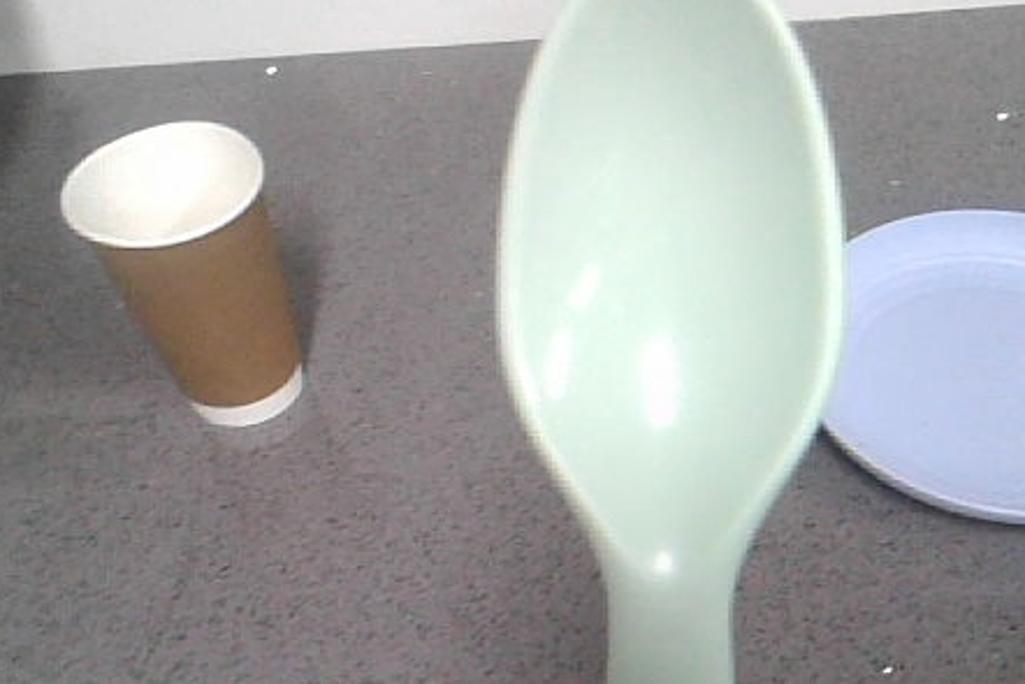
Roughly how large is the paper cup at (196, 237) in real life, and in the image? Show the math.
Physical span ~ 14.5 cm
Opposite edges: (128, 137), (300, 387)
Apparent span = sqrt((300 - 128)**2 + (387 - 137)**2) = 303 px
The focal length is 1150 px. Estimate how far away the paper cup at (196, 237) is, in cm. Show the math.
Distance from the camera = focal length * physical span / apparent span = 1150 * 14.5 / 303 = 55.0 cm
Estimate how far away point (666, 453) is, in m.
0.131
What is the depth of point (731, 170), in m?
0.135
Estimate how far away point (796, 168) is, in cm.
13.0
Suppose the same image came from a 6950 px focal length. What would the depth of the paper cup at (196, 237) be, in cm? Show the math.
Distance from the camera = focal length * physical span / apparent span = 6950 * 14.5 / 303 = 332.6 cm
